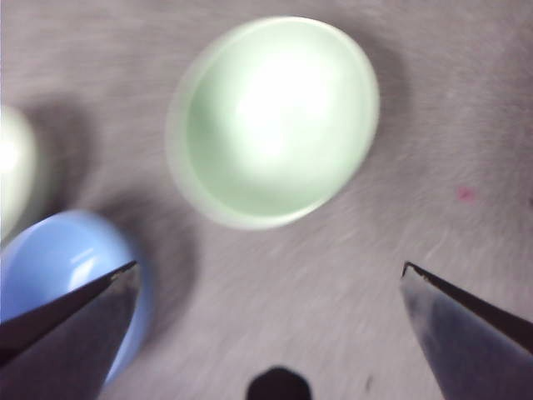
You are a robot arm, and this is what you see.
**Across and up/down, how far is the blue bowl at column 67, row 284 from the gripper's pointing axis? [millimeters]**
left by 177 mm, down by 115 mm

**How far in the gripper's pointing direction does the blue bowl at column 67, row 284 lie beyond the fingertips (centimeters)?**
16.3 cm

